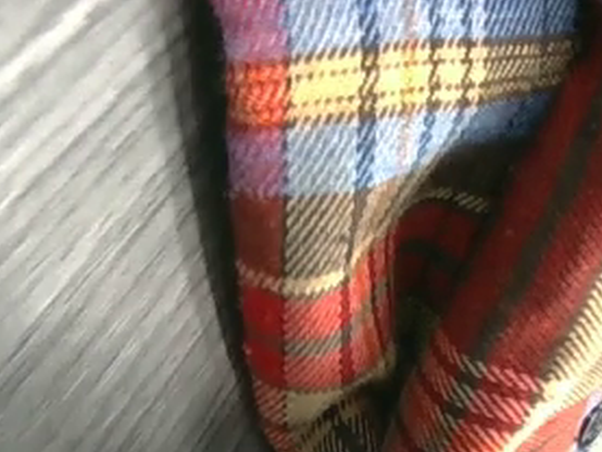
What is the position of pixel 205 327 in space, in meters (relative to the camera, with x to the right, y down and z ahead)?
(-0.011, 0.012, 0.101)

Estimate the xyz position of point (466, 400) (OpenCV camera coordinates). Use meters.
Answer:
(0.021, 0.022, 0.105)

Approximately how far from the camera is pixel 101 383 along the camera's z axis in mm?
85

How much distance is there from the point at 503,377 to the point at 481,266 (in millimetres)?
14

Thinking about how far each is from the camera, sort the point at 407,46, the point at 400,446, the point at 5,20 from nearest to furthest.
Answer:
the point at 5,20
the point at 407,46
the point at 400,446

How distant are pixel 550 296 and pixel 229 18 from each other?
48mm

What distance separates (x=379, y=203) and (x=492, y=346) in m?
0.02

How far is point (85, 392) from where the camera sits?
8.3 cm

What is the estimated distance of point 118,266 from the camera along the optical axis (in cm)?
8.3

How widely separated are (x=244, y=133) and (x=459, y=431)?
0.05 meters

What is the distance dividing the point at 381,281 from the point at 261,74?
0.04 meters

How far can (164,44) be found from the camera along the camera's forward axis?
8.2cm

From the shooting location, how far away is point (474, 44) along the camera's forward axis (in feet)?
0.30

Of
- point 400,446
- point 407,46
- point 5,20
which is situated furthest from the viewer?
point 400,446

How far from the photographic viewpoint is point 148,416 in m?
0.09

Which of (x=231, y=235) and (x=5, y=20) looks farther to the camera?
(x=231, y=235)

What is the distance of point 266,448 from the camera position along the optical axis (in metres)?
0.13

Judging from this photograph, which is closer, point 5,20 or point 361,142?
point 5,20

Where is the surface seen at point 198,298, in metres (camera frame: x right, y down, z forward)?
(-0.011, 0.008, 0.098)

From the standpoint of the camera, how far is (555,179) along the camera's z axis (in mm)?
100

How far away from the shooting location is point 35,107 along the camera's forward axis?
0.07 meters
